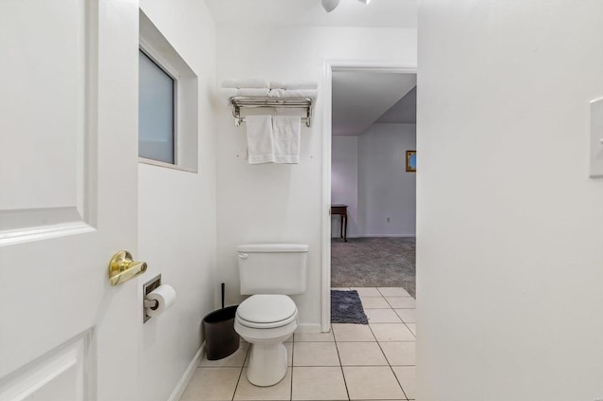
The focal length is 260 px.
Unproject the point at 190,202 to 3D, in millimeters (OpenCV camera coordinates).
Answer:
(-663, 11, 1527)

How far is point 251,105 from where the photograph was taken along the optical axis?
185cm

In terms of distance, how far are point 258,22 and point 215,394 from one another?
8.00 feet

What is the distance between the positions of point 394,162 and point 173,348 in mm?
5418

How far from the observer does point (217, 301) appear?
1967mm

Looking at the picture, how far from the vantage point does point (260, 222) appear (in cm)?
200

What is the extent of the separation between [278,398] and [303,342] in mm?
534

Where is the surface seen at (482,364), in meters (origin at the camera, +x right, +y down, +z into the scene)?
(0.47, 0.43, 0.67)

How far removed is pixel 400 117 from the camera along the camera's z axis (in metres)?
5.07

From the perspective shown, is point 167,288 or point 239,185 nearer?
point 167,288

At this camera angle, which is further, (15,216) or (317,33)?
(317,33)

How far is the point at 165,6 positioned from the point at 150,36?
165mm

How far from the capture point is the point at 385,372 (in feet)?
5.15

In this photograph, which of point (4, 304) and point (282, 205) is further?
point (282, 205)

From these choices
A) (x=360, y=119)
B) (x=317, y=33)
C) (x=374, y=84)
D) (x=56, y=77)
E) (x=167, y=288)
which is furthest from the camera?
(x=360, y=119)

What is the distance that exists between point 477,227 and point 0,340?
94 cm

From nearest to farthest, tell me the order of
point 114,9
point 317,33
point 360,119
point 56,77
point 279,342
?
point 56,77 < point 114,9 < point 279,342 < point 317,33 < point 360,119

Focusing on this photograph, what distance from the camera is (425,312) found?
981mm

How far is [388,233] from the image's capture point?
5.81m

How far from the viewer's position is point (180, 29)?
1383mm

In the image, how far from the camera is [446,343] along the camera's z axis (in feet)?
2.74

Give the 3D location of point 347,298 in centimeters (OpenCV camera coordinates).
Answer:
(47, 100, 262)

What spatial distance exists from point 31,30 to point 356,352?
6.71 feet
